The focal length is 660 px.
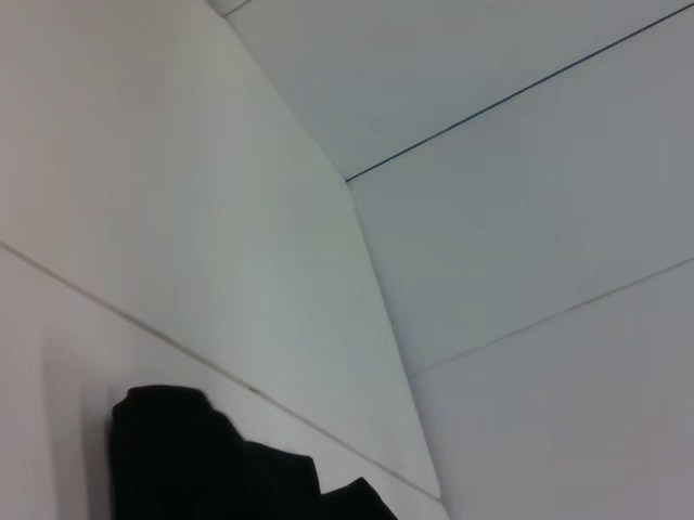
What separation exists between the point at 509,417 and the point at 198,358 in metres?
0.580

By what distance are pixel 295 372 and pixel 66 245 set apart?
27.0 cm

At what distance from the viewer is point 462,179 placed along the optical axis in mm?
1085

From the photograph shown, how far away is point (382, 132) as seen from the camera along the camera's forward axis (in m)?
1.108

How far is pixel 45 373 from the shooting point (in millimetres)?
309

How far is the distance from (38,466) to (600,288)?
2.633 ft

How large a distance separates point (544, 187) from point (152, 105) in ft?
2.168

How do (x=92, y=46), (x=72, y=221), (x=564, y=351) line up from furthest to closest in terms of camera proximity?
1. (x=564, y=351)
2. (x=92, y=46)
3. (x=72, y=221)

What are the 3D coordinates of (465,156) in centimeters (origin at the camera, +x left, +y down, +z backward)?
(-20.9, -17.9, -109.9)

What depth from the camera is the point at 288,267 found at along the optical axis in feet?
2.269

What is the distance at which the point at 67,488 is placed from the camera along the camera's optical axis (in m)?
0.291

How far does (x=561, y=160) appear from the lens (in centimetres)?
102.0

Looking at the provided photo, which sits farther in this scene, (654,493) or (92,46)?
(654,493)

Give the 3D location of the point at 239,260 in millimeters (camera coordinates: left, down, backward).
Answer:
(88, -3, -575)

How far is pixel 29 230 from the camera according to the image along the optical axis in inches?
13.46

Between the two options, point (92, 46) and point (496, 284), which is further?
point (496, 284)

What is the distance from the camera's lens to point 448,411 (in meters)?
0.943
